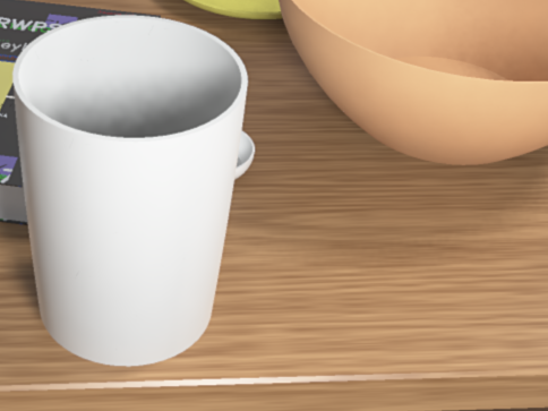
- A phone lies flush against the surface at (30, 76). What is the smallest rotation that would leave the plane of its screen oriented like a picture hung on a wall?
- 1 deg
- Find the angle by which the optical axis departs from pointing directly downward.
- 52 deg
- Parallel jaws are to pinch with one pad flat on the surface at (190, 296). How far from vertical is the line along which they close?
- 86 deg
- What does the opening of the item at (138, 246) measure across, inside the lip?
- 10.5 centimeters
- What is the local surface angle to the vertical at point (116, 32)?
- 1 deg
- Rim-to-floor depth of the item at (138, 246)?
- 14.5 centimeters
